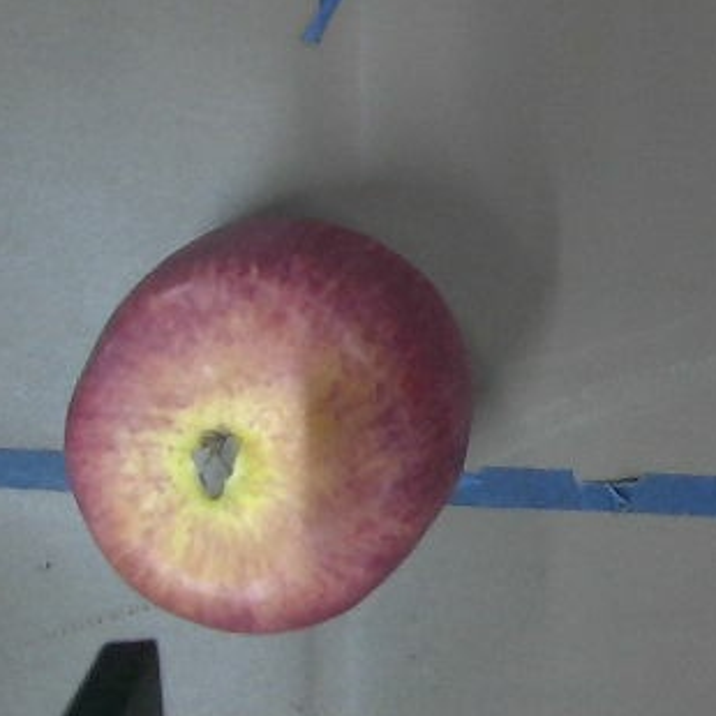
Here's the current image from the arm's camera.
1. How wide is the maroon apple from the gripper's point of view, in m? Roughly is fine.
0.06 meters
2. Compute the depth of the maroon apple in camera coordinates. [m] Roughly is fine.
0.18 meters
